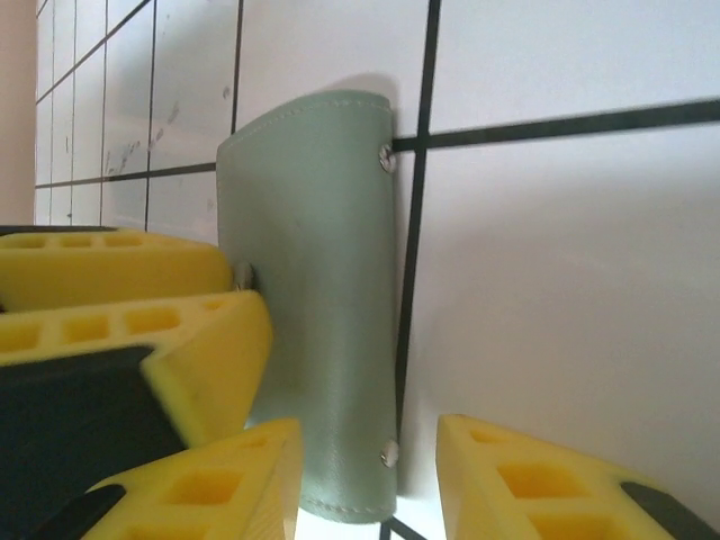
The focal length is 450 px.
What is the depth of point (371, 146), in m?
0.113
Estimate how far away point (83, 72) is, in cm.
36.4
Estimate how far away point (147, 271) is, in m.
0.126
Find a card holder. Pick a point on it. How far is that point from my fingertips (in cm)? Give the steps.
Where the fingertips would meet: at (369, 438), depth: about 9.3 cm
Card holder: at (315, 270), depth: about 11.5 cm
Forward = object depth - fingertip depth = 11.5 - 9.3 = 2.2 cm
Right of the fingertips: about -1.3 cm
Down from the fingertips: about -3.5 cm
Straight-line distance = sqrt(forward^2 + right^2 + down^2) = sqrt(2.2^2 + (-1.3)^2 + (-3.5)^2) = 4.3 cm
